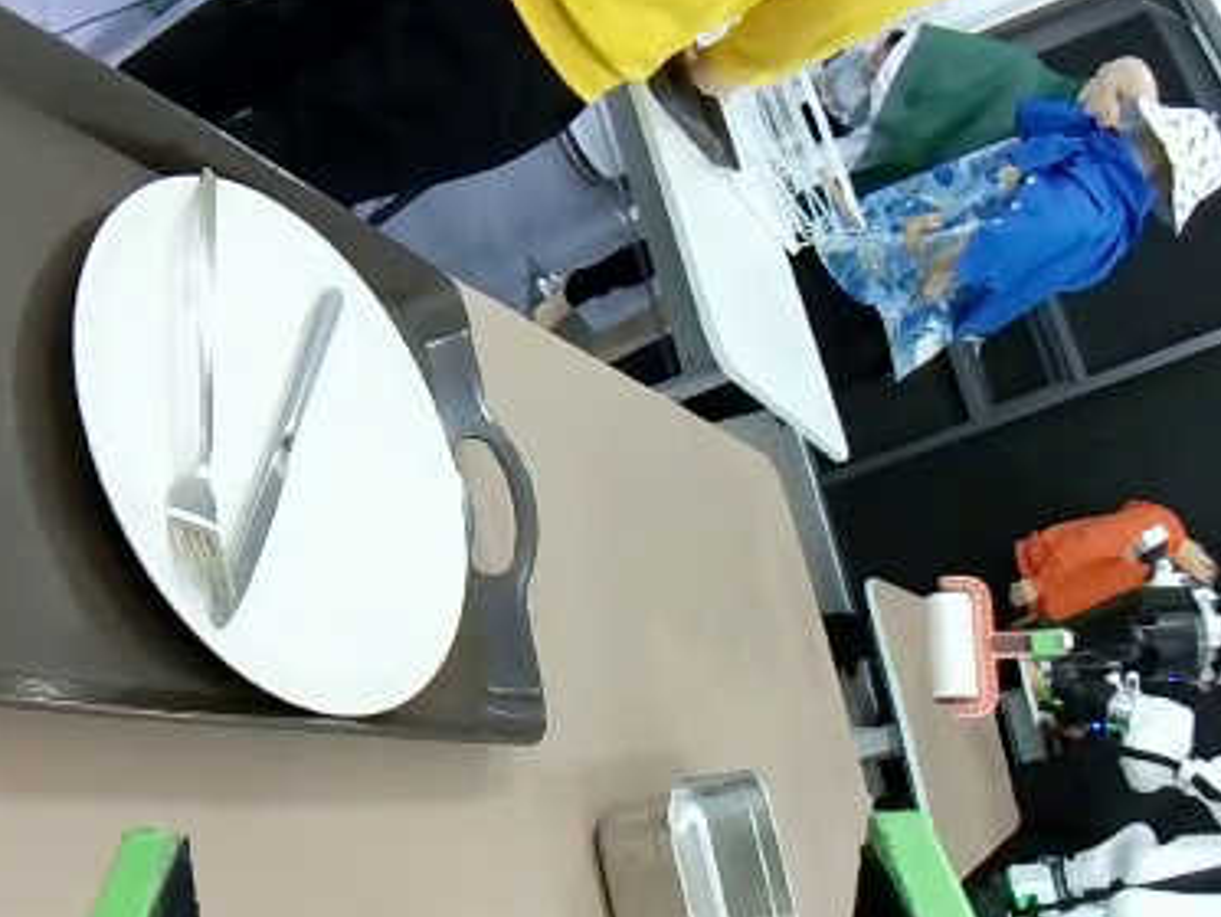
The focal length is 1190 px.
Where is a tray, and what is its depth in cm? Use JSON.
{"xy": [14, 600], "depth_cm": 38.5}
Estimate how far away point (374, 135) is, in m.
1.188
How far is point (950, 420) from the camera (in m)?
4.356
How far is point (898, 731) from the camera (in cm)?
208.2
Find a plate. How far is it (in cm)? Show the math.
Pixel: (342, 627)
Opposite edges: (141, 192), (398, 704)
Size in the image = √((398 - 141)² + (704 - 192)²) = 573 px
Actual size ≈ 25.0 cm
Distance = focal length · actual size / size in the image = 1190 · 25.0 / 573 = 51.9 cm
